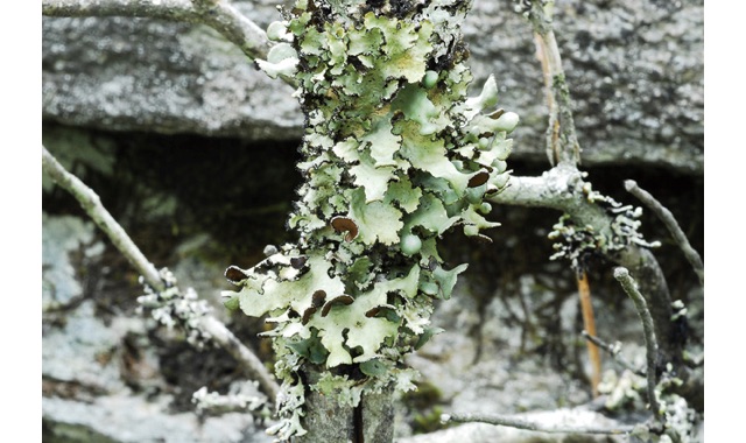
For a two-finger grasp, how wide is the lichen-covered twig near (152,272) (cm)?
roughly 0.4 centimetres

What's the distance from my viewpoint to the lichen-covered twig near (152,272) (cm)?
roughly 32.8 centimetres

